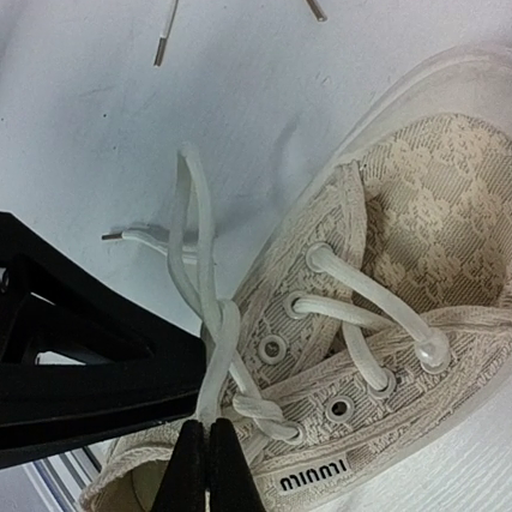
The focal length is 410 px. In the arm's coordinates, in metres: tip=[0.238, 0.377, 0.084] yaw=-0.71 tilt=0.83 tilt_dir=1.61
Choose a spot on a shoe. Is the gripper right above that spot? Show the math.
Shoe: pixel (449, 319)
Where the gripper would land: (269, 404)
Offset right in the image: about 0.049 m
Offset up in the image: about 0.025 m
Image right, in the arm's axes = (cos(yaw), sin(yaw)) = (cos(-0.71), sin(-0.71)) = (0.758, -0.652)
Image up, in the arm's axes = (-sin(yaw), cos(yaw)) = (0.652, 0.758)
Move = offset right * image right + offset up * image up = 0.049 * (0.758, -0.652) + 0.025 * (0.652, 0.758) = (0.053, -0.013) m
Goal = tip + move = (0.238, 0.377) + (0.053, -0.013) = (0.291, 0.364) m
Length of the move = sqrt(0.053^2 + (-0.013)^2) = 0.055 m
Lined up (within 0.02 m)? 0.055 >= 0.02, so no
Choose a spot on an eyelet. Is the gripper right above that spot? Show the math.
Eyelet: pixel (272, 349)
Where the gripper would land: (269, 404)
Offset right in the image: about -0.002 m
Offset up in the image: about 0.016 m
Image right, in the arm's axes = (cos(yaw), sin(yaw)) = (cos(-0.71), sin(-0.71)) = (0.758, -0.652)
Image up, in the arm's axes = (-sin(yaw), cos(yaw)) = (0.652, 0.758)
Move = offset right * image right + offset up * image up = -0.002 * (0.758, -0.652) + 0.016 * (0.652, 0.758) = (0.009, 0.013) m
Goal = tip + move = (0.238, 0.377) + (0.009, 0.013) = (0.247, 0.390) m
Length of the move = sqrt(0.009^2 + 0.013^2) = 0.016 m
Lined up (within 0.02 m)? 0.016 < 0.02, so yes
